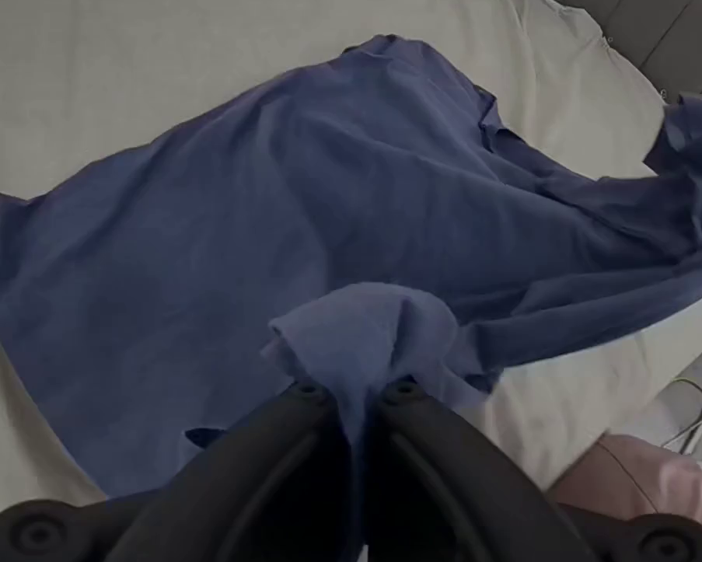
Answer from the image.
Camera distance of the surface at (600, 450) (millimeters)?
Answer:
roughly 344 mm
depth of the surface at (614, 387)
I need it in millimeters.
Answer:
roughly 380 mm
Tell me the distance from the viewpoint to the surface at (249, 61). I need it in millimeters.
Answer:
roughly 437 mm
Checking: how far is the surface at (11, 22) from my camera right now (millimeters)?
Answer:
roughly 349 mm
is the surface at (69, 263) closer than 400 mm to the camera
Answer:
yep
What's the range from the camera to the surface at (270, 139) (millimeters)?
Answer:
roughly 365 mm
How far off is the surface at (247, 185) from the surface at (600, 450) (millimeters)?
Answer:
roughly 384 mm
